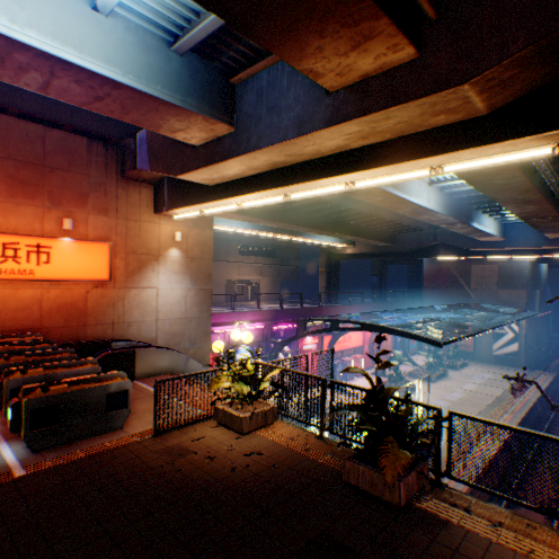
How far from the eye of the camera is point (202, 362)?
742 inches

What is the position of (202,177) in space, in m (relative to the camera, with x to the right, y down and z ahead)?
(-2.62, -3.51, 12.57)

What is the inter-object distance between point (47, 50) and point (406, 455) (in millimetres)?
9652

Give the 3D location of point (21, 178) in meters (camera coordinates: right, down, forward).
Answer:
(-9.16, -3.60, 13.38)

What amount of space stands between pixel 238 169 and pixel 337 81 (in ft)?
15.2

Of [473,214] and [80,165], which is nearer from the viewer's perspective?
[80,165]

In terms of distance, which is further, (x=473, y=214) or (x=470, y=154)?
(x=473, y=214)

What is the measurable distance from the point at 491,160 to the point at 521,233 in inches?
1192

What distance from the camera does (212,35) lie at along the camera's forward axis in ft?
29.2

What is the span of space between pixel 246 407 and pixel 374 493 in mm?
3632

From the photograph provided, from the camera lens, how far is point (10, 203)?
13165 mm

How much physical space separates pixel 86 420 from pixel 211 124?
797 centimetres

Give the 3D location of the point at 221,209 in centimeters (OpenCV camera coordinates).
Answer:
(-227, -279, 1444)

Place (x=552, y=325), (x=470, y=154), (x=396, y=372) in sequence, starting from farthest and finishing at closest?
(x=552, y=325), (x=396, y=372), (x=470, y=154)

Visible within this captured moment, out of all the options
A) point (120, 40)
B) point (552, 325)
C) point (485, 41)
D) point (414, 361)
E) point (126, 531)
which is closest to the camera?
point (126, 531)

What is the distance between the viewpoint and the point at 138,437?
767 cm

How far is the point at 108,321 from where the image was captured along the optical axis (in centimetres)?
1556

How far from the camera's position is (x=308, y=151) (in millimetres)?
9591

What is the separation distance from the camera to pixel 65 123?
14381mm

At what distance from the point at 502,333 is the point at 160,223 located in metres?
40.9

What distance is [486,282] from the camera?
142 feet

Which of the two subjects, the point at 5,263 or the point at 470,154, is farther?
the point at 5,263

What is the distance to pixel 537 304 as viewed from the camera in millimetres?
46287
